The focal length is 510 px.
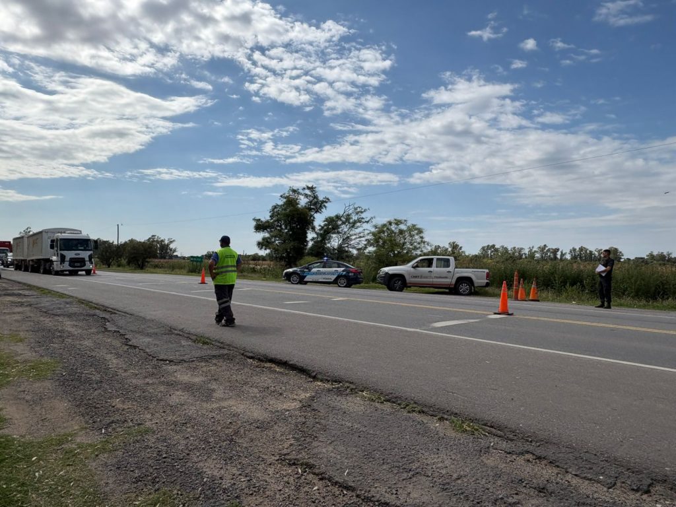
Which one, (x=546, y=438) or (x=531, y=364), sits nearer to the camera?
(x=546, y=438)

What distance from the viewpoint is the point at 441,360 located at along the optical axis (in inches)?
277

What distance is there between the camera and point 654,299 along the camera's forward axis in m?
21.1

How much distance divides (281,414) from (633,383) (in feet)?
13.7

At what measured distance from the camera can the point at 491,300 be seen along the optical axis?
19359 millimetres

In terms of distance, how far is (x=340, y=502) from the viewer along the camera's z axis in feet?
10.4

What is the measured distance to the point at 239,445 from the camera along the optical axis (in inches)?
157

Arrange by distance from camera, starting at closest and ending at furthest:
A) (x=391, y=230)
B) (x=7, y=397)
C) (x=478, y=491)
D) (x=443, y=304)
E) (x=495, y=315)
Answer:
(x=478, y=491), (x=7, y=397), (x=495, y=315), (x=443, y=304), (x=391, y=230)

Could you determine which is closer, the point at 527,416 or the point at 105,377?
the point at 527,416

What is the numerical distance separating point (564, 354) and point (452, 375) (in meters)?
2.36

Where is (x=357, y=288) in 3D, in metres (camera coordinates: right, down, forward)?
(1.04, 1.85, 27.02)

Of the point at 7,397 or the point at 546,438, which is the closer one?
the point at 546,438

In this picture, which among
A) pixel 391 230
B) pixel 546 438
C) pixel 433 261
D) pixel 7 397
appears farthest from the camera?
pixel 391 230

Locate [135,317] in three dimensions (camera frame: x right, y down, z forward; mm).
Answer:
(-4553, 1448, 11375)

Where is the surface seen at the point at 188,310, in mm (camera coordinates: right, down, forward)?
(-3758, 1435, 12703)

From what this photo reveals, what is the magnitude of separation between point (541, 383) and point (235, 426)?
11.7 ft

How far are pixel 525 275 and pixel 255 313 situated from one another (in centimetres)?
1771

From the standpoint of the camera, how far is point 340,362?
6.92 m

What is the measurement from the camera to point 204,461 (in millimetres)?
3695

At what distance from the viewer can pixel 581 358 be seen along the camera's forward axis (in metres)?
7.27

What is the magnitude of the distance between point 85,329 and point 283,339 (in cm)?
413

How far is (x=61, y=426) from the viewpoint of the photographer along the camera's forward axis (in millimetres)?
4363

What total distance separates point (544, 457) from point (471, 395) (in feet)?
5.03
